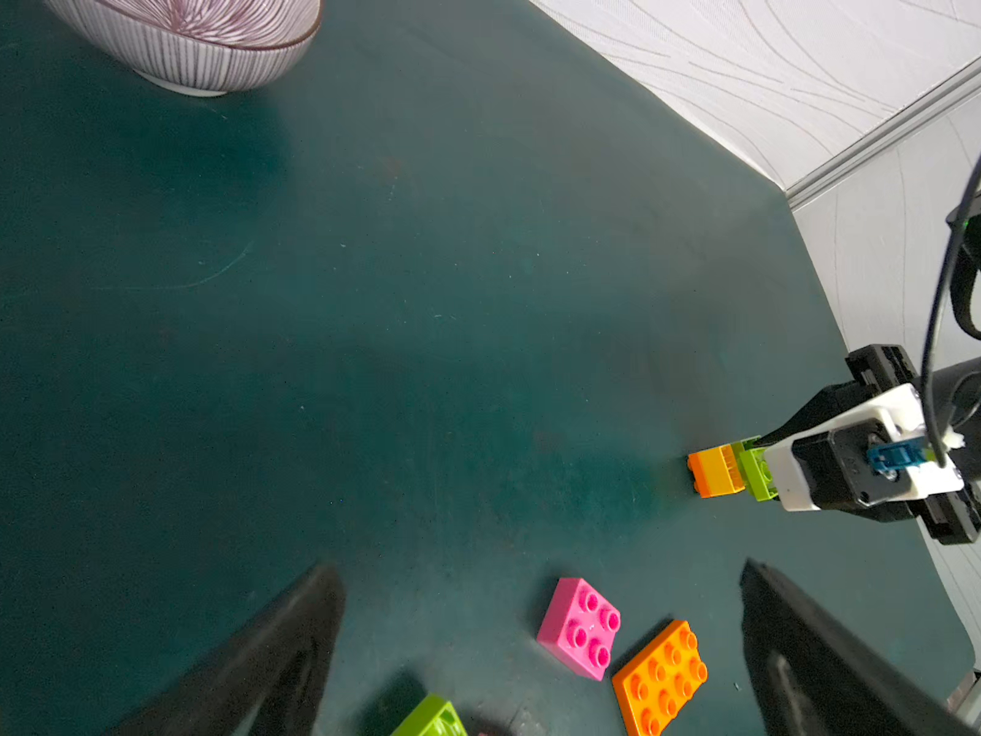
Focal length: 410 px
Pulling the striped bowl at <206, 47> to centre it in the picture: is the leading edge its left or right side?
right
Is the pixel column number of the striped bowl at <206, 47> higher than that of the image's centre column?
no
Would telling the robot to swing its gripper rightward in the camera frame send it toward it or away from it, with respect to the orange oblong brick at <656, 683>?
toward it
